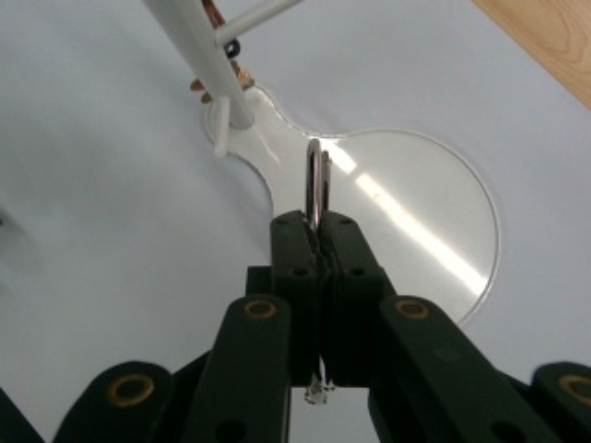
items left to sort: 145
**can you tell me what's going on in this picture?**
a black gripper is holding a bent shiny metal piece over a white surface, with a clear rounded plate and part of a white stand behind it.

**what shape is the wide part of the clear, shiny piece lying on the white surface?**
round, like a disc

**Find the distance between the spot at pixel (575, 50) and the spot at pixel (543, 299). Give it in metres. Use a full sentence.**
Going straight from the spot at pixel (575, 50) to the spot at pixel (543, 299) covers 0.206 metres.

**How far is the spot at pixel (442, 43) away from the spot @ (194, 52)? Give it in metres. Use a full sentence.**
The distance from the spot at pixel (442, 43) to the spot @ (194, 52) is 0.221 metres.

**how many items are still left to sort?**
there are 145 items left to sort.

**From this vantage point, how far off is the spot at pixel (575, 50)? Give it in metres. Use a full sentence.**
The distance between the lens and the spot at pixel (575, 50) is 0.339 metres.

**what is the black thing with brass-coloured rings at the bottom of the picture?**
it's the robot's gripper, with its jaws closed together.

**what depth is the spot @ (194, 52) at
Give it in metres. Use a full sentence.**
Measured from the camera, the spot @ (194, 52) is 0.181 metres away.

